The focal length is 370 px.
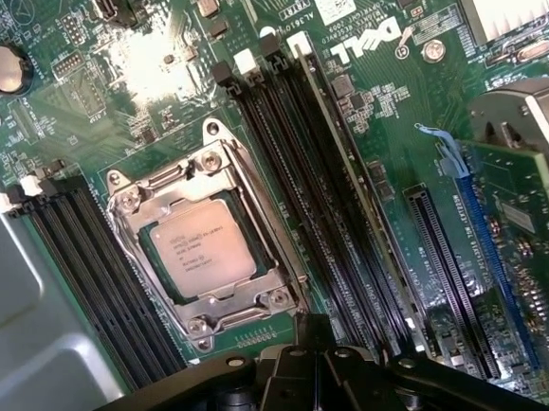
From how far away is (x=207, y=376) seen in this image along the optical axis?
9.3 cm

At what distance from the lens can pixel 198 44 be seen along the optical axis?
0.158 metres

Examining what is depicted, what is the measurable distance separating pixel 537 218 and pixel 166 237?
143mm

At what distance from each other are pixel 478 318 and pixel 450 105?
90mm

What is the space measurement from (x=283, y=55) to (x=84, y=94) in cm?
9.8

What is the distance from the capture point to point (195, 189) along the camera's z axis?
0.541ft

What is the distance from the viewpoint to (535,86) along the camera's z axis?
0.083 metres

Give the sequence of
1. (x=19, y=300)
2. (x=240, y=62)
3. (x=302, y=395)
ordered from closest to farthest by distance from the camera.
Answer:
(x=302, y=395), (x=240, y=62), (x=19, y=300)

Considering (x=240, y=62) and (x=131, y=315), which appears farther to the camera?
(x=131, y=315)

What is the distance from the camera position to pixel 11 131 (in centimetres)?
18.7

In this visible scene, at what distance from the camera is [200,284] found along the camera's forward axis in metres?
0.176

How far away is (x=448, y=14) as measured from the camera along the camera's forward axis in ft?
0.448

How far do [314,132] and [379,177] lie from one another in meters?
0.033

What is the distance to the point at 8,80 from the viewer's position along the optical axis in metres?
0.175

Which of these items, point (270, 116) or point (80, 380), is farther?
point (80, 380)

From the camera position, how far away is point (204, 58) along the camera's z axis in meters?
0.159

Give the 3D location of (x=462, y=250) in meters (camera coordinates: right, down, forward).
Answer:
(0.079, 0.019, 0.155)

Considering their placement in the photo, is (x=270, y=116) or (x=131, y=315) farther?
(x=131, y=315)

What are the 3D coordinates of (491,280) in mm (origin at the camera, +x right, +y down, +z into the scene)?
(93, 32, 156)

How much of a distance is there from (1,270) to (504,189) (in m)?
0.215

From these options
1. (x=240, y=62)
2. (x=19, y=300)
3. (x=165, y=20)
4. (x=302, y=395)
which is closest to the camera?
(x=302, y=395)

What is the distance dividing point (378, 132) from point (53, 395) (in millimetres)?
197

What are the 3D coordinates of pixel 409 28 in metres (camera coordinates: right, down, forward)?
(0.051, -0.067, 0.140)
